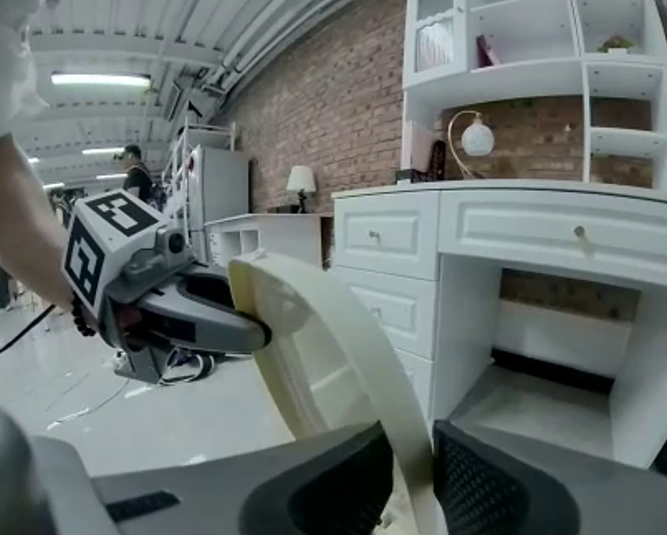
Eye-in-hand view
> Give a pixel on a white desk, and its distance along the optical axis in centimetres.
x=543, y=244, 36.3 cm
